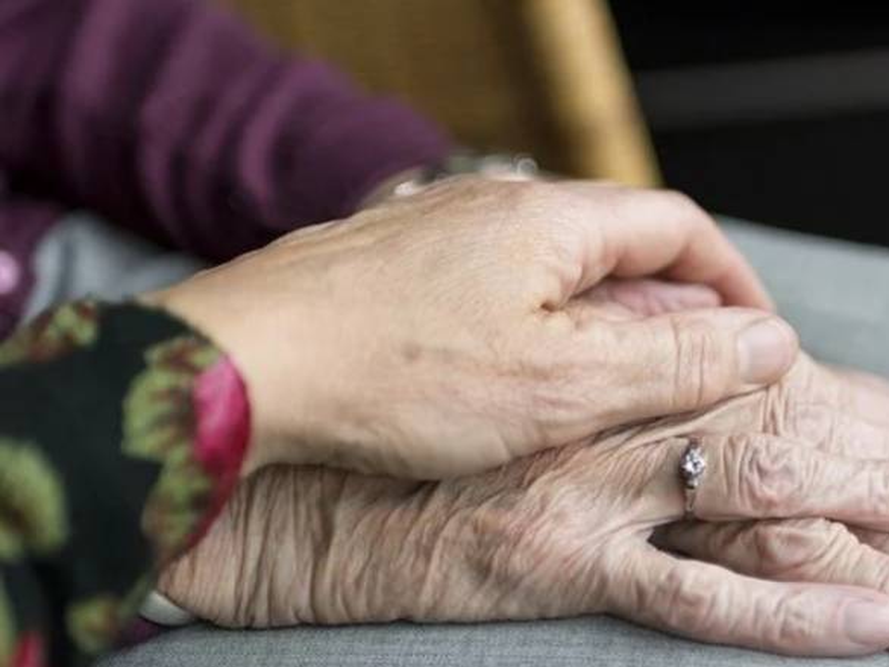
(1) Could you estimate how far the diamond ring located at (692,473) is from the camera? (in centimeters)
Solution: 57.3 centimeters
